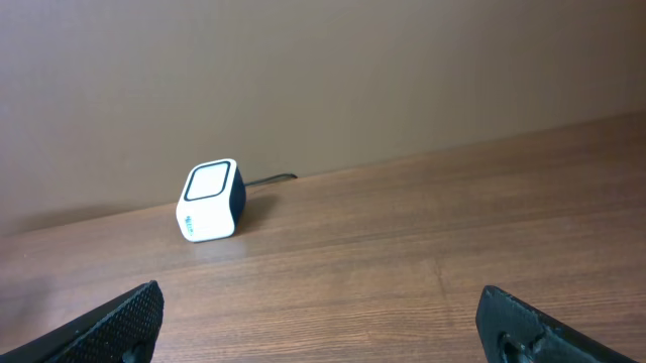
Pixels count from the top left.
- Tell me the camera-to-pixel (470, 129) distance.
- 59.3 centimeters
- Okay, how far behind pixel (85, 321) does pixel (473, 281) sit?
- 25.3 centimeters
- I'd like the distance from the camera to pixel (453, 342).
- 27.1 centimeters
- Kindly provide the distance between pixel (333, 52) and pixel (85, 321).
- 54.0 centimeters
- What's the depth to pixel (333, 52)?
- 54.5 centimeters
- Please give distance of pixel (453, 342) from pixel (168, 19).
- 59.8 centimeters
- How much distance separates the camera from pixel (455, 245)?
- 37.5 centimeters
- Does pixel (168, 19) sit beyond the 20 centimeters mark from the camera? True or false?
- True
